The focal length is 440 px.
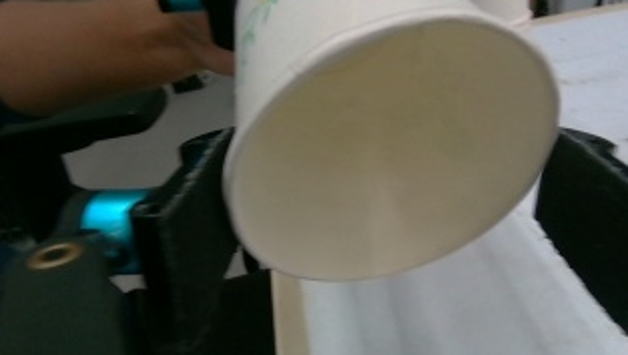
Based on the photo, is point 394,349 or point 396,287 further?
point 396,287

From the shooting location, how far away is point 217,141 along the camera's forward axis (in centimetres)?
10.1

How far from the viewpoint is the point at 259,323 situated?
367 millimetres

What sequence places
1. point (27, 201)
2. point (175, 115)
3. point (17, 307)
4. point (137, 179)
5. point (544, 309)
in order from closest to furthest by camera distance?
1. point (17, 307)
2. point (544, 309)
3. point (27, 201)
4. point (137, 179)
5. point (175, 115)

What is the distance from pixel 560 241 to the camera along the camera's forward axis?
0.09 meters

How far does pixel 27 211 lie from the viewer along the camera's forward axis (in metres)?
0.47

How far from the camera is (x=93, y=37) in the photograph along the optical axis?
1.036 feet

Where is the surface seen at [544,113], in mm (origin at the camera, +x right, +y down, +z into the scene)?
(47, -13, 84)

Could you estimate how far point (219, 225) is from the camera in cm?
9.0

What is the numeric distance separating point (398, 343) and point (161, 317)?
0.16 metres

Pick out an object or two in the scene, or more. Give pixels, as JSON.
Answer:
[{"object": "cup", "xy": [384, 141]}]

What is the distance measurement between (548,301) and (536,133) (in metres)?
0.15

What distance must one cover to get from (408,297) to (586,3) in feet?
8.72

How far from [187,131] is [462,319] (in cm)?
200.2

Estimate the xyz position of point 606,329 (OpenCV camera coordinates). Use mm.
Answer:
(135, 70, 187)

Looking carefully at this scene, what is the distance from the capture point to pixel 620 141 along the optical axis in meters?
0.31

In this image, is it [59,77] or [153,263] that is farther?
[59,77]

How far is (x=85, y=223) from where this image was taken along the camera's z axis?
0.08 m
